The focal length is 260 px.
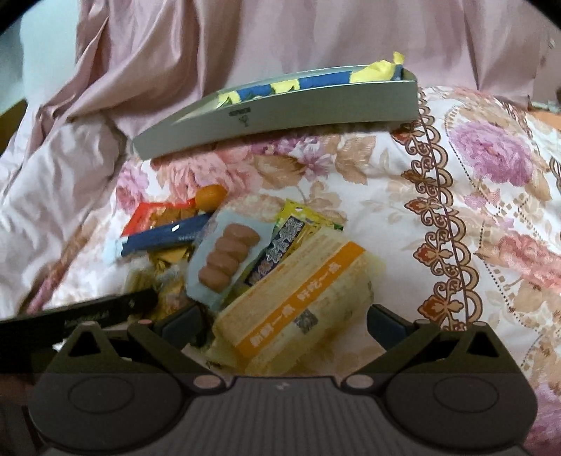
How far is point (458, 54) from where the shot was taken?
364mm

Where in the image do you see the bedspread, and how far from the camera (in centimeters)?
[473, 210], 19.1 centimeters

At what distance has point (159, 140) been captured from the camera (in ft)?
0.922

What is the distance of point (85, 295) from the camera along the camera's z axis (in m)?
0.278

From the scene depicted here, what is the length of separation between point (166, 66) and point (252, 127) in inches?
12.92

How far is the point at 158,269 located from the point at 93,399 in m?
0.245

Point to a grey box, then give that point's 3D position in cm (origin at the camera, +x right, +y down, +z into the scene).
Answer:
[281,112], at (-0.3, -12.2, 22.1)

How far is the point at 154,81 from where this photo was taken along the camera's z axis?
1.272ft

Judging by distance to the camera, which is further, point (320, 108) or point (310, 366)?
point (320, 108)

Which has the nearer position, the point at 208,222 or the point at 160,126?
the point at 208,222

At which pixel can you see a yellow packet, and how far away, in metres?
[291, 235], 0.222 metres

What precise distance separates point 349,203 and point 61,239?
451 mm

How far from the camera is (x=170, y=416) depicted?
4.1cm

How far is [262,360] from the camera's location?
0.424 feet

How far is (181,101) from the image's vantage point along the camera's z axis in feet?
1.543

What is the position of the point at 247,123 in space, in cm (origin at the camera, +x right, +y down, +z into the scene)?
(-3.7, -12.0, 23.9)

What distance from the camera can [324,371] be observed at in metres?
0.159

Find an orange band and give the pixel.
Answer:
[298, 291]

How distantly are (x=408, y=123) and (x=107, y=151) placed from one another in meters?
0.529

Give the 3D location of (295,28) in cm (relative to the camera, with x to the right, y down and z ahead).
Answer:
(2.4, -44.6, 40.0)

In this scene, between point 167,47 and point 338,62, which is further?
point 338,62
